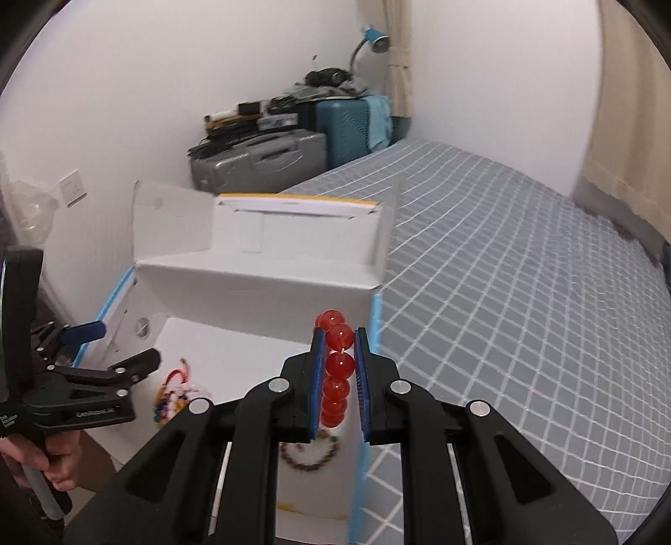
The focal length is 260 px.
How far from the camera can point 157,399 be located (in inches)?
10.05

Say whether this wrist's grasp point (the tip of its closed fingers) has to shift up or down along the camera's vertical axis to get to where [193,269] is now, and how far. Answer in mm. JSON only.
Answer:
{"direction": "up", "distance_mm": 41}

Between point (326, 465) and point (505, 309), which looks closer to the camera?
point (326, 465)

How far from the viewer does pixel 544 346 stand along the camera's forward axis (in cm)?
33.7

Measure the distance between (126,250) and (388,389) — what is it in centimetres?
99.9

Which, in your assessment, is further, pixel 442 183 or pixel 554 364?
pixel 442 183

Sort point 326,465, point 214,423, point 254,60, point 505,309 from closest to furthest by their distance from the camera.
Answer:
1. point 214,423
2. point 326,465
3. point 505,309
4. point 254,60

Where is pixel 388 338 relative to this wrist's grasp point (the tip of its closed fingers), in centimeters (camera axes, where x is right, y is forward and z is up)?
(6.4, 22.5, -5.5)

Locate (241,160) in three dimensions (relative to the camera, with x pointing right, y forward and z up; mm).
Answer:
(-289, 647, 322)

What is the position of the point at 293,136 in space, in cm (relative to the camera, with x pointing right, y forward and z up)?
(-16.7, 78.4, 46.9)

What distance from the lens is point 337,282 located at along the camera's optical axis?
0.259 m

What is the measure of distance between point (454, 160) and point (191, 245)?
38.32 inches

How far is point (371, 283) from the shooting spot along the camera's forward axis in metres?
0.262

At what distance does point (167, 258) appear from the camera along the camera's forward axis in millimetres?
295

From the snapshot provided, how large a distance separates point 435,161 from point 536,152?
18.25 inches

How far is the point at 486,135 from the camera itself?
0.875 meters

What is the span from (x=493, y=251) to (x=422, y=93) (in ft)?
2.883

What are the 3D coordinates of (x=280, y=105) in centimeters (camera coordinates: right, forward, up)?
(-22.8, 78.7, 62.0)

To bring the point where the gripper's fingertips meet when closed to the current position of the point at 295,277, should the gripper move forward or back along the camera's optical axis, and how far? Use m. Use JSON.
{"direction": "forward", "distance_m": 0.133}

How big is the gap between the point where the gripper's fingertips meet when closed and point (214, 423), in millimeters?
80

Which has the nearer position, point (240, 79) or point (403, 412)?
point (403, 412)

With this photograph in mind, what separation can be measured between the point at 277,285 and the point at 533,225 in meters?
0.786

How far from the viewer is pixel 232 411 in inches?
2.67

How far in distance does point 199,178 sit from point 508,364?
89.5cm

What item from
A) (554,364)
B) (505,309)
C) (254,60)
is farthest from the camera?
(254,60)

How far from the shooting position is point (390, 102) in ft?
3.109

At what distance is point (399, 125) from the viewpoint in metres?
1.118
